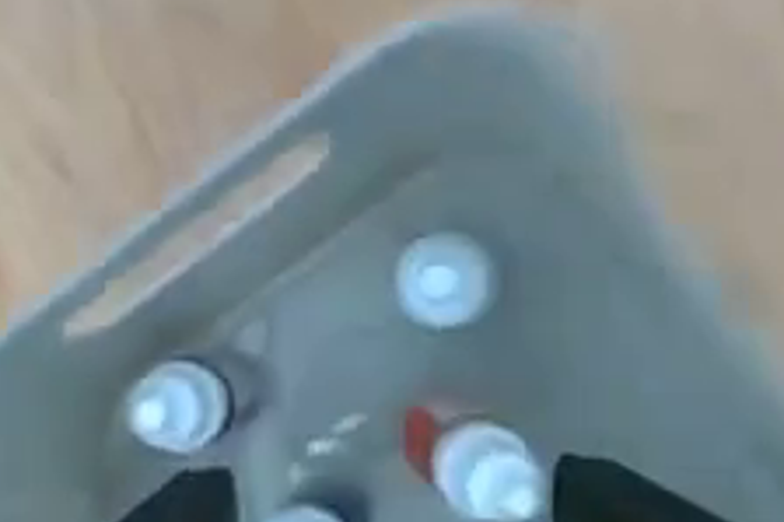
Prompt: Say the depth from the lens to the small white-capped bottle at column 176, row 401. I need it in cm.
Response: 23 cm

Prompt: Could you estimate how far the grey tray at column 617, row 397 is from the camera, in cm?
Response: 25 cm

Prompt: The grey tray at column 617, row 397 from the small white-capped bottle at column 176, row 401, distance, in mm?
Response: 96 mm

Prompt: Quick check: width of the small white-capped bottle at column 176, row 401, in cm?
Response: 2 cm

